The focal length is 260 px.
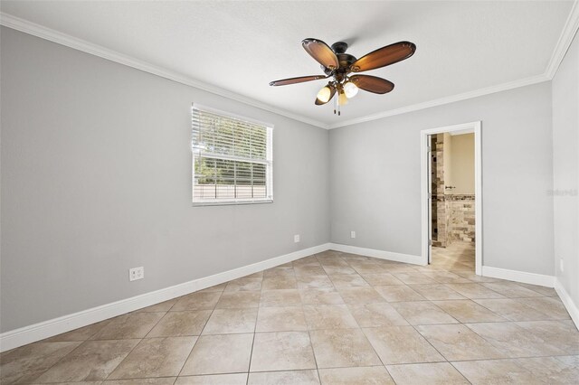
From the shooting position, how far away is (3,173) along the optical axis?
6.18 ft

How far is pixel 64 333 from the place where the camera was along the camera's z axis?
209cm

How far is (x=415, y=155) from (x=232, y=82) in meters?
2.89

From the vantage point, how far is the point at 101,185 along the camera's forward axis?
92.0 inches

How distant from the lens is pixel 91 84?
230 cm

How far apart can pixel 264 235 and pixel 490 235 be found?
302 centimetres

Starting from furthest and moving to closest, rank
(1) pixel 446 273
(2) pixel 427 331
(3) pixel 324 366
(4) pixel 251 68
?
(1) pixel 446 273, (4) pixel 251 68, (2) pixel 427 331, (3) pixel 324 366

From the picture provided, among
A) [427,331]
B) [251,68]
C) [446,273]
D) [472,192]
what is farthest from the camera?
[472,192]

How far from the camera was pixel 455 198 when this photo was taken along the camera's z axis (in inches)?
231

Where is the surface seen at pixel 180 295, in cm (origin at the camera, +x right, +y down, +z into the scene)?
(-120, 114, 284)

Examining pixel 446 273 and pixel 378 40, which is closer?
pixel 378 40

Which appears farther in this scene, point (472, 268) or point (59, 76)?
point (472, 268)

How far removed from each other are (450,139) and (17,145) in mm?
7073

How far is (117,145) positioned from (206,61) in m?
1.18

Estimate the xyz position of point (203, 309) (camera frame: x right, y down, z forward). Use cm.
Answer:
(-84, 114, 251)

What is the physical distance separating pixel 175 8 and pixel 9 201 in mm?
1876

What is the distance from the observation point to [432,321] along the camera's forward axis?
2232mm

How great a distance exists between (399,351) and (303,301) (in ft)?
3.50

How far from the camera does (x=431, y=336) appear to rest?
1996mm

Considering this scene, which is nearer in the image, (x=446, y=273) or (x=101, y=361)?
(x=101, y=361)

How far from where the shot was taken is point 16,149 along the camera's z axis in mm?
1938

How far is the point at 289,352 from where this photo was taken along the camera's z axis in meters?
1.83

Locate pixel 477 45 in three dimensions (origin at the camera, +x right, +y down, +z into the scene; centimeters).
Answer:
(171, -134, 234)
